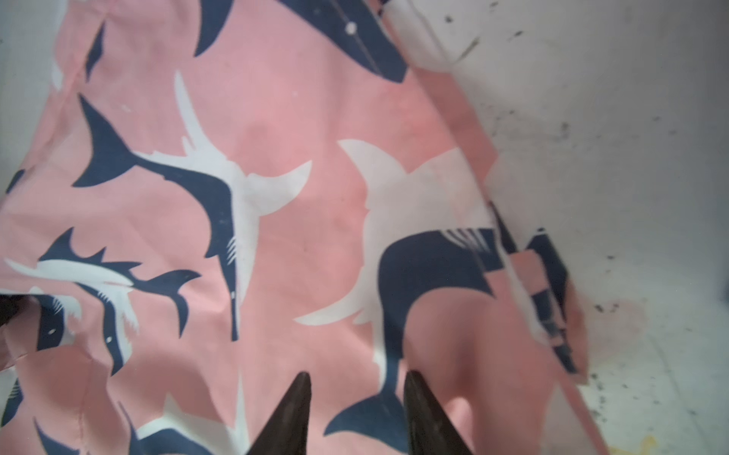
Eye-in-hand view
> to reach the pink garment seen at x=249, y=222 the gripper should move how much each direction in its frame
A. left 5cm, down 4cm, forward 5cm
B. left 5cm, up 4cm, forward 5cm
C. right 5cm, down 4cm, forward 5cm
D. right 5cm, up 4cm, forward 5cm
B
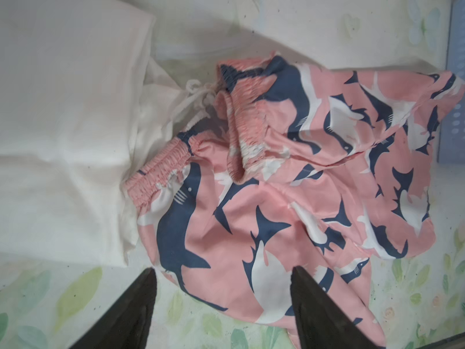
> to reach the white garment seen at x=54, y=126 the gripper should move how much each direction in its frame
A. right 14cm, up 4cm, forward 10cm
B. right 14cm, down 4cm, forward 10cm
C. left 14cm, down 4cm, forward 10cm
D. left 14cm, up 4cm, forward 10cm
D
